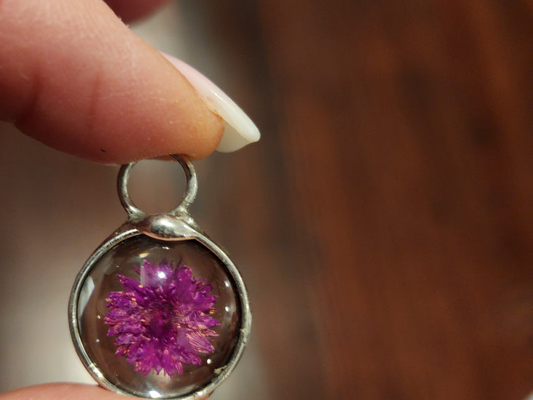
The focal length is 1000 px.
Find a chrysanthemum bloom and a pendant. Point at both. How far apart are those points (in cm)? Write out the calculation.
Chrysanthemum bloom: at (162, 318), depth ≈ 10.5 cm
Pendant: at (160, 305), depth ≈ 10.5 cm
Difference across the image ≈ 0.1 cm
Depth difference = 10.5 - 10.5 = 0.0 cm
Distance = √(difference across the image² + depth difference²) = √(0.1² + 0.0²) = 0.1 cm
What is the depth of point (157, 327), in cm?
10.5
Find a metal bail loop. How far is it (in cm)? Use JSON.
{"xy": [174, 212], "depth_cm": 10.8}
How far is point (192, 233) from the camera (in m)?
0.106
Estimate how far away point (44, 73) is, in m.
0.102
